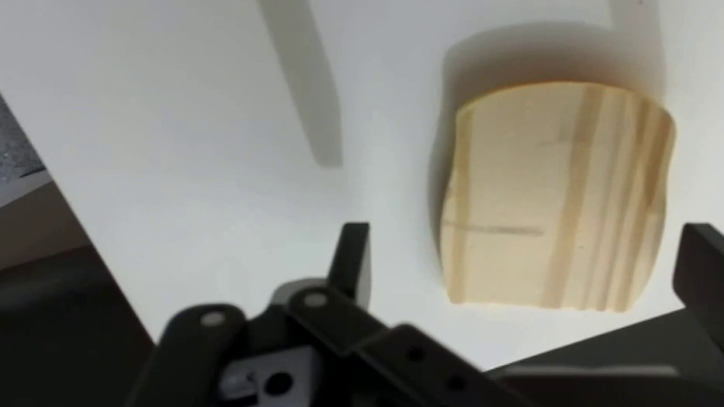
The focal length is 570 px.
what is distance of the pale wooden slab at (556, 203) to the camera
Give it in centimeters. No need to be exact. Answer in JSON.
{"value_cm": 16}
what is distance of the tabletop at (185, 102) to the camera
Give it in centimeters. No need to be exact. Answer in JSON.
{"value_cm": 16}
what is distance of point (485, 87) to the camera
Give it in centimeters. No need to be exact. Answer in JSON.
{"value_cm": 15}
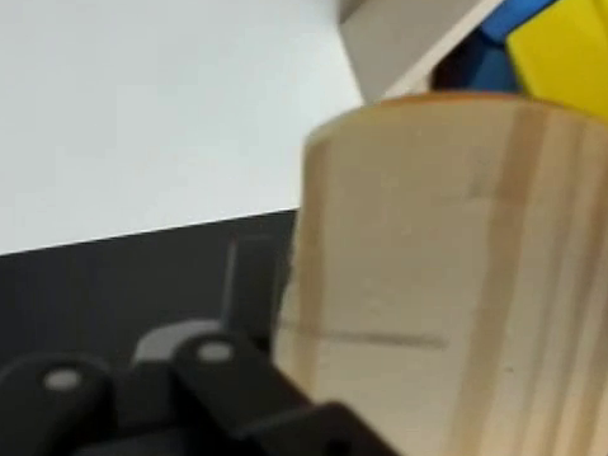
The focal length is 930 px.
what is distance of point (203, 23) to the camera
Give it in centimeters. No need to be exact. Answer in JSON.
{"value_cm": 29}
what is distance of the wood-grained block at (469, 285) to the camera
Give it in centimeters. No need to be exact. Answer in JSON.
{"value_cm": 16}
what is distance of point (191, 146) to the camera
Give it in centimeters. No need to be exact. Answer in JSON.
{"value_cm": 32}
